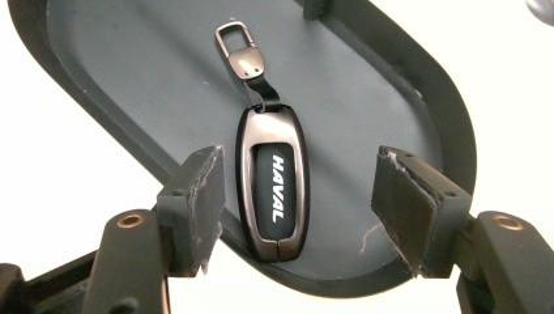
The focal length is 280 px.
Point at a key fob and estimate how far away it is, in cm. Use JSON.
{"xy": [272, 158], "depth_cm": 16.1}
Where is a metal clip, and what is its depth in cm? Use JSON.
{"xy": [244, 59], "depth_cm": 18.2}
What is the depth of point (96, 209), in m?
0.17
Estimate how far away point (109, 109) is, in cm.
17.7
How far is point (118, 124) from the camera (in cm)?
17.6
